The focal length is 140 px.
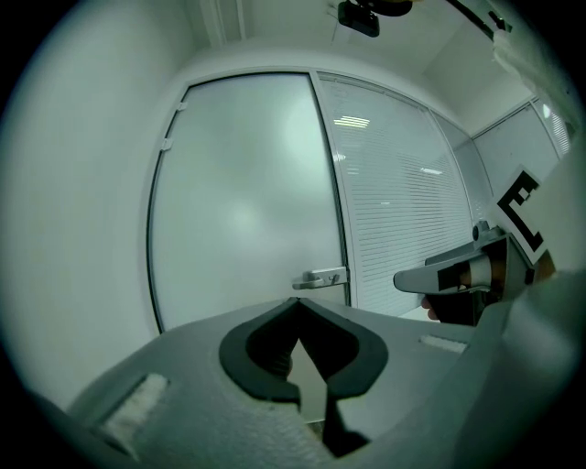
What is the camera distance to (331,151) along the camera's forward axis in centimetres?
56.2

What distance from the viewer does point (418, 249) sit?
0.57 meters

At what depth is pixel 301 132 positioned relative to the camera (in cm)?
58.5

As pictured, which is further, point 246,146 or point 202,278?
point 246,146

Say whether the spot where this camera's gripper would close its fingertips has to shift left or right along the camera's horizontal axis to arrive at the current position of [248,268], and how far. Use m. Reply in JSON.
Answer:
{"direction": "left", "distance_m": 0.177}

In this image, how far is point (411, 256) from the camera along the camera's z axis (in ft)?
1.83

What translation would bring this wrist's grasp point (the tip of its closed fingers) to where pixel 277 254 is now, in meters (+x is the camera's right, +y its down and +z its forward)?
(-0.069, 0.028, 0.398)

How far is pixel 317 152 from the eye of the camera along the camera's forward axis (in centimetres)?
57.8

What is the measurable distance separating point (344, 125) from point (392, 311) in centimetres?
96.3

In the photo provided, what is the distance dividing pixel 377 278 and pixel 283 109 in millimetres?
963

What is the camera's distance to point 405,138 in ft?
2.13

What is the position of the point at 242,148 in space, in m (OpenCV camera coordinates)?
(-0.234, -0.377, 0.546)

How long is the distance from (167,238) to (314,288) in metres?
0.64

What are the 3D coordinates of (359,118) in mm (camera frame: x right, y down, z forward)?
(378, -662, 623)

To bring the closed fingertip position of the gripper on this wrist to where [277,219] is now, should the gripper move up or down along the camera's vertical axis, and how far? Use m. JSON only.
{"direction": "up", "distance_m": 0.104}

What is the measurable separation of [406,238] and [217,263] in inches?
33.61

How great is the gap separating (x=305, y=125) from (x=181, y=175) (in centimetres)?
63.8

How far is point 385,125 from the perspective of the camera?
0.64m

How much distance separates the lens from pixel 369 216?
55.6 cm

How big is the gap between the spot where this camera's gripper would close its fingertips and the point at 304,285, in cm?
41.1

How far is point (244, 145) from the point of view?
549mm

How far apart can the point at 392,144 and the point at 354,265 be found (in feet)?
2.42

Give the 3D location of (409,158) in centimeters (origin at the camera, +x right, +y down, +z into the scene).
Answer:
(69.9, -45.1, 63.1)
